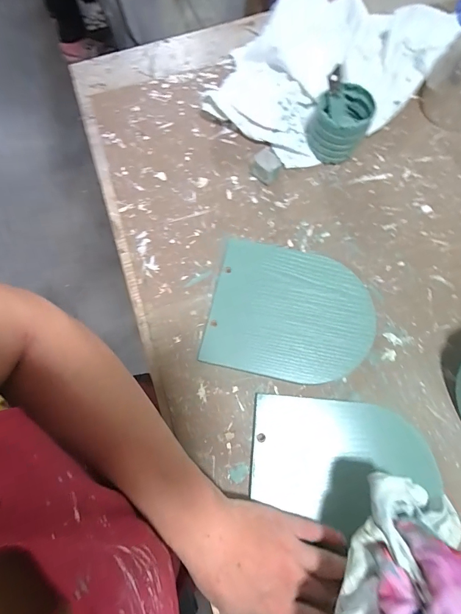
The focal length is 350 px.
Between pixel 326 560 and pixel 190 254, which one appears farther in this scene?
pixel 190 254

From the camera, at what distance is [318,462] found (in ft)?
1.10

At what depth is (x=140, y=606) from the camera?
0.537 ft

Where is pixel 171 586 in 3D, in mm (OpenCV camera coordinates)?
(-37, 177, 223)

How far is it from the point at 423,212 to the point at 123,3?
138.4 centimetres

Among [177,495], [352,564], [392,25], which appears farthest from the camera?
[392,25]

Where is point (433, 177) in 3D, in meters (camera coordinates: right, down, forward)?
(0.255, -0.163, 0.441)

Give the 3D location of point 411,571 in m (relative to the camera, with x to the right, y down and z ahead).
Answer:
(0.104, 0.153, 0.203)

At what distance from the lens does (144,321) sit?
39.5cm

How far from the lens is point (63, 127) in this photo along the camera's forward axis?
1.62 metres

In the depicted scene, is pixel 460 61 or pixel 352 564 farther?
pixel 460 61

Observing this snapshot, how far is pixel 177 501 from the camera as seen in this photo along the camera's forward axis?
0.27 metres

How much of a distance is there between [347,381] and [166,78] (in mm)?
481

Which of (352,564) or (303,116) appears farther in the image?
(303,116)

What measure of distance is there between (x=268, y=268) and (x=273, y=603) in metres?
0.30

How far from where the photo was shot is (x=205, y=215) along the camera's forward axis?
1.418 feet

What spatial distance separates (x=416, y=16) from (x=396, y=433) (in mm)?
551

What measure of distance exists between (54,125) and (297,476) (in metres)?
1.90

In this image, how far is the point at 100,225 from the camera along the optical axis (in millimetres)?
1525

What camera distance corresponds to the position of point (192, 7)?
4.141ft

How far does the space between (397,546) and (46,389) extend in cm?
23.9

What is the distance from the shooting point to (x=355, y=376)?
0.37 meters

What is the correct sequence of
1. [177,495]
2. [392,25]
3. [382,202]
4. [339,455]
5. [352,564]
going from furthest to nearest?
[392,25], [382,202], [339,455], [177,495], [352,564]
